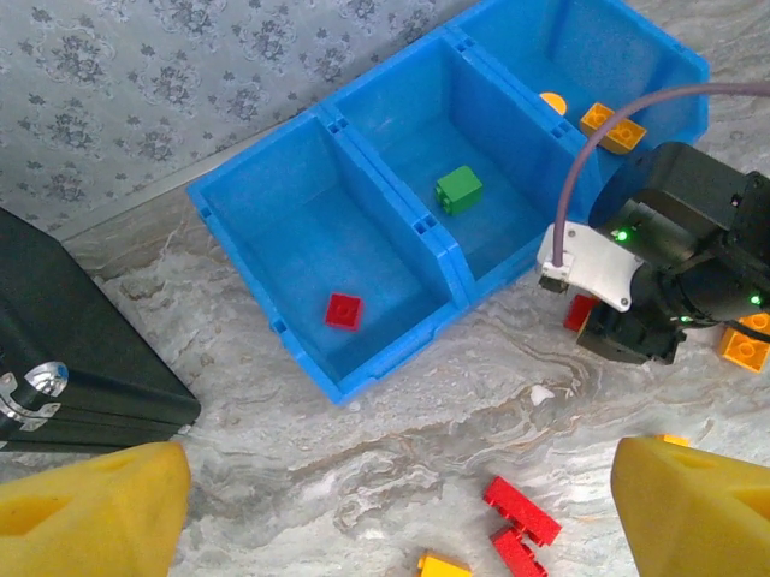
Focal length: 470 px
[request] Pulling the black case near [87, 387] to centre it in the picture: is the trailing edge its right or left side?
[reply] Left.
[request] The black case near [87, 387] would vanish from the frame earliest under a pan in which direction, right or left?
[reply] Right.
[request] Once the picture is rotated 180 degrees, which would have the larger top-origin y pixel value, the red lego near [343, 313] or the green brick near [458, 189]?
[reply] The green brick.
